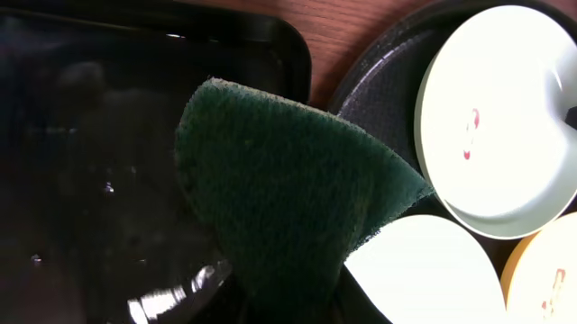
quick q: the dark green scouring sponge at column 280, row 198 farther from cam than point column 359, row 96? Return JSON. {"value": false}
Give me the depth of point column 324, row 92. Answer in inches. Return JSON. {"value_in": 8}
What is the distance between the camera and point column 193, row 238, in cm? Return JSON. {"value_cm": 19}
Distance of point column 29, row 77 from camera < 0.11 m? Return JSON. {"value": false}
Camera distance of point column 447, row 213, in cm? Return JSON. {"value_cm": 24}
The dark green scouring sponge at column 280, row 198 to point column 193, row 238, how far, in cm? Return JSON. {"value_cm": 13}
